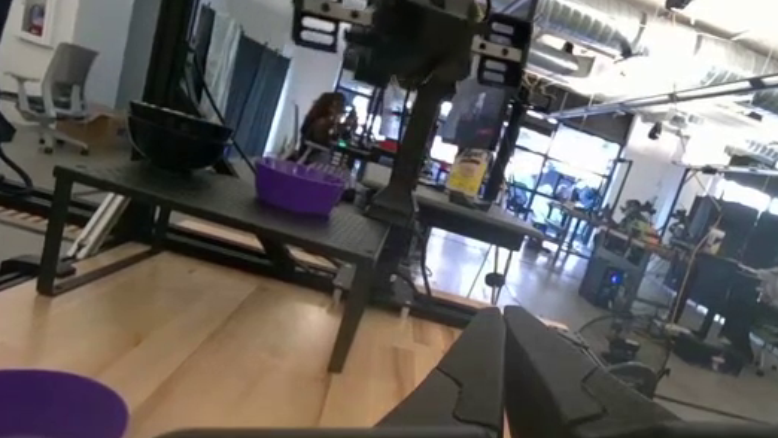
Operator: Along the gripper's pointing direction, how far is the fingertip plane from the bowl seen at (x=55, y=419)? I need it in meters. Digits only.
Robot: 0.159
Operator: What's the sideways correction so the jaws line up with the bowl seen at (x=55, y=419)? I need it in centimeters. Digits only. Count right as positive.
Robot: -27.3
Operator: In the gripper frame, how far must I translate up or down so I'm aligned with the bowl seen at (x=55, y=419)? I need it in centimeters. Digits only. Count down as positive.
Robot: 16.2
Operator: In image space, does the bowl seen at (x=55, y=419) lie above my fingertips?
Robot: no
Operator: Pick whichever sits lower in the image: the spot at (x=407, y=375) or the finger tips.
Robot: the spot at (x=407, y=375)
